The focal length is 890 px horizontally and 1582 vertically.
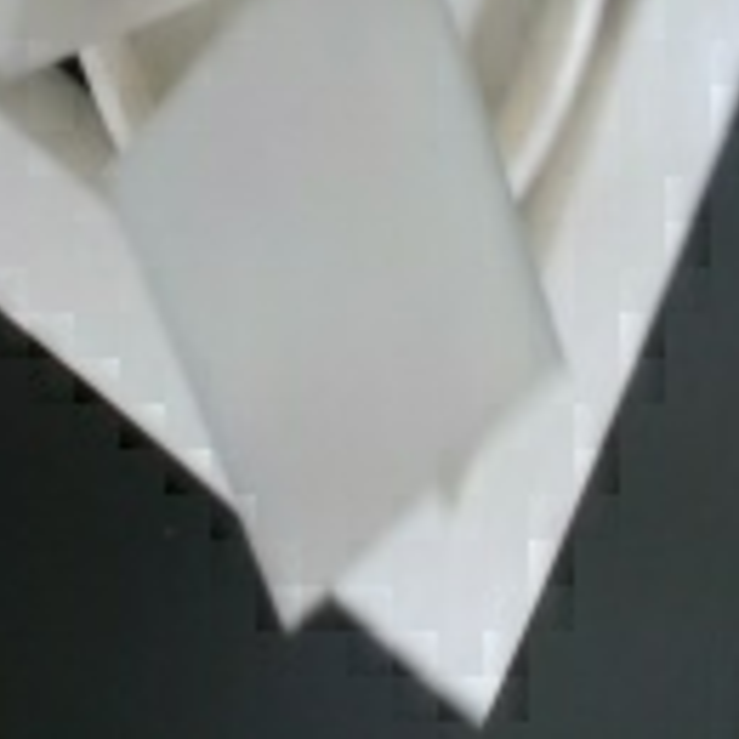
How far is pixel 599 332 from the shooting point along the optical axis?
0.171 metres

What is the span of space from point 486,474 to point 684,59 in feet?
0.183

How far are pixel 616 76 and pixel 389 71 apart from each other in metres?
0.084

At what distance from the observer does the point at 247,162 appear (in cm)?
9.0

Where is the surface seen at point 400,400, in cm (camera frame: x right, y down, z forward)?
(0.3, 0.2, 9.6)

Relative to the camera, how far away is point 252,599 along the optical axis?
21.4 centimetres

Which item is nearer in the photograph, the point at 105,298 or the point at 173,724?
the point at 105,298

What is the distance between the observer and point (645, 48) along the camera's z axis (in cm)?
16.0

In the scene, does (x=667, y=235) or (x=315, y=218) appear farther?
(x=667, y=235)

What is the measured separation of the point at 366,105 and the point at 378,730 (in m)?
0.149

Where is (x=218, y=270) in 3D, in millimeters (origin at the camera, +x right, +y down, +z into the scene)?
(-16, -6, 92)

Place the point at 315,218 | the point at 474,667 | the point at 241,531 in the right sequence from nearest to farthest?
the point at 315,218
the point at 474,667
the point at 241,531

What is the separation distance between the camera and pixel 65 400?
0.201 metres

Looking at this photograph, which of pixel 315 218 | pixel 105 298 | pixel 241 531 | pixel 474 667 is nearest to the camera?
pixel 315 218

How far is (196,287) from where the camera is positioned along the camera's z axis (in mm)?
92

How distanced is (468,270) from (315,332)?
16mm

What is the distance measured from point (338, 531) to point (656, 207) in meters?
0.091

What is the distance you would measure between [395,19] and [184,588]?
0.466 feet

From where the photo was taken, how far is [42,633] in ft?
0.699

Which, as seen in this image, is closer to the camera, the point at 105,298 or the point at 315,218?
the point at 315,218

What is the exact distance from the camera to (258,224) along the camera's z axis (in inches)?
3.59

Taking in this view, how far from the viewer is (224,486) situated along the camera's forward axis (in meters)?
0.174

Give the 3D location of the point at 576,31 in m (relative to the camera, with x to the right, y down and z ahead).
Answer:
(0.037, -0.034, 0.161)
